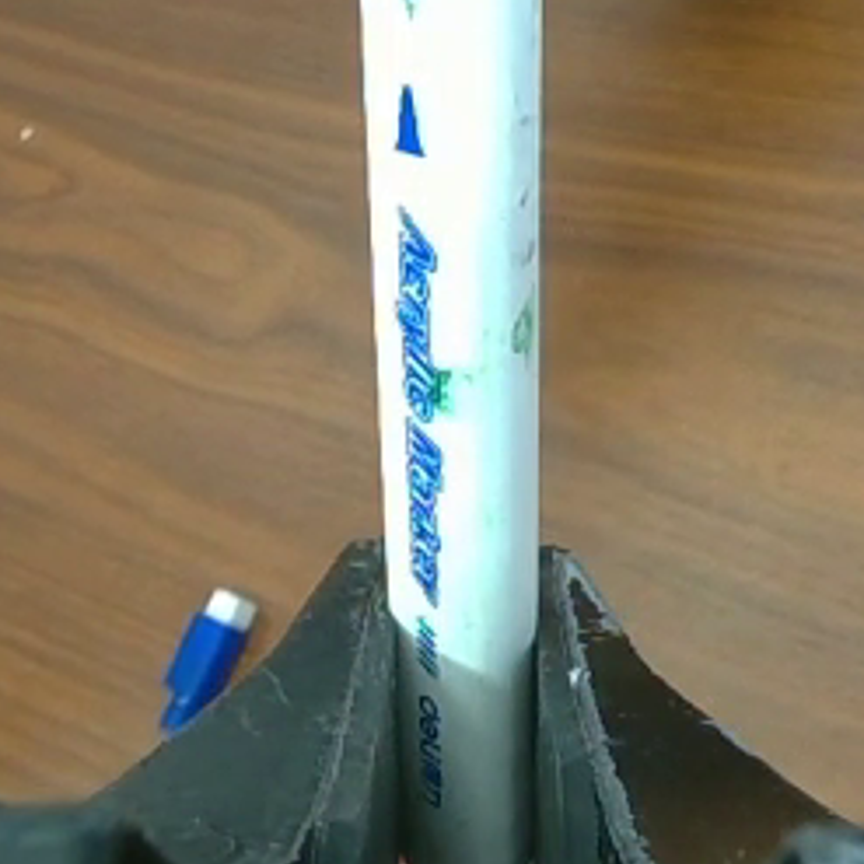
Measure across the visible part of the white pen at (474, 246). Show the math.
True size ~ 1.2 cm
Opposite edges: (372, 246), (536, 246)
Apparent size = 536 - 372 = 164 px
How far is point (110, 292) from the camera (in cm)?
43.9
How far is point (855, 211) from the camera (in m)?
0.356
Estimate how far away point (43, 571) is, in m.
0.413
